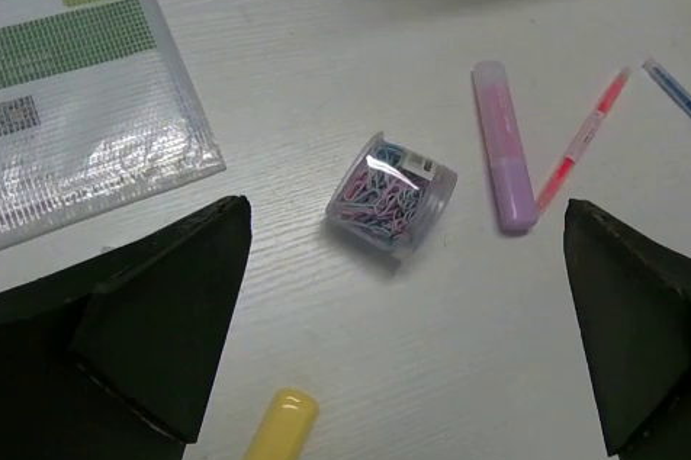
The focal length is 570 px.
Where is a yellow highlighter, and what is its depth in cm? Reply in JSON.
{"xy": [288, 418], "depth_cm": 28.2}
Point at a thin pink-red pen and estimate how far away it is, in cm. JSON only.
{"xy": [575, 150], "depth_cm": 39.8}
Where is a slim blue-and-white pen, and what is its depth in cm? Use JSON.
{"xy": [669, 84], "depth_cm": 44.4}
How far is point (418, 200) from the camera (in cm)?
30.2
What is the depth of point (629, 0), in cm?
47.0
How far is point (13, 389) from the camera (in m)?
0.07
